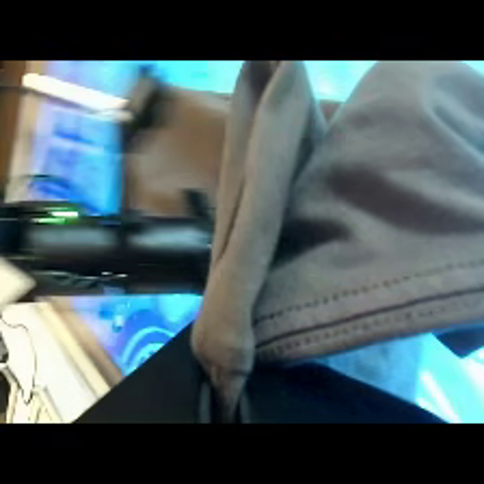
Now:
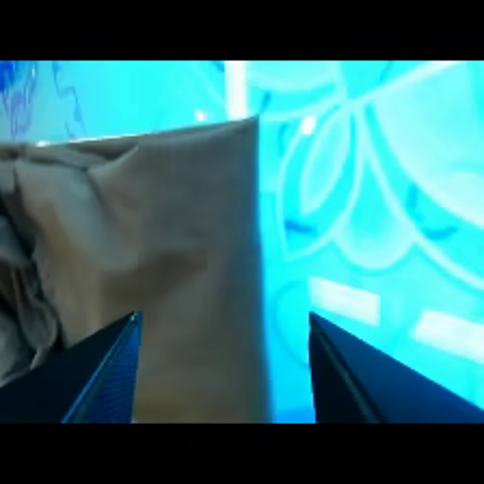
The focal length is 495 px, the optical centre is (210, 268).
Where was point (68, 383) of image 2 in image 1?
on the gripper
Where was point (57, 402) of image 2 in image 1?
on the gripper
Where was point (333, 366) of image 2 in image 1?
on the gripper
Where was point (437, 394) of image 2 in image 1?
on the gripper
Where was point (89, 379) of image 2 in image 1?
on the gripper
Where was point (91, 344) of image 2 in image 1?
on the gripper
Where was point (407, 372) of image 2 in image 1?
on the gripper
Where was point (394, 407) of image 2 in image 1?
on the gripper
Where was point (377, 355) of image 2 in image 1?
on the gripper
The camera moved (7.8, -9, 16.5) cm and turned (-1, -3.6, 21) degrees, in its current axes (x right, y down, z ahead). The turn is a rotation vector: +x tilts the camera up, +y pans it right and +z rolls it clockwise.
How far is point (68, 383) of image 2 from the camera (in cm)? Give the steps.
In image 1: it moves with the camera, so can't triangulate
Estimated depth: about 11.2 cm
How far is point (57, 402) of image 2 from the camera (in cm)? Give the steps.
In image 1: it moves with the camera, so can't triangulate
Estimated depth: about 10.4 cm
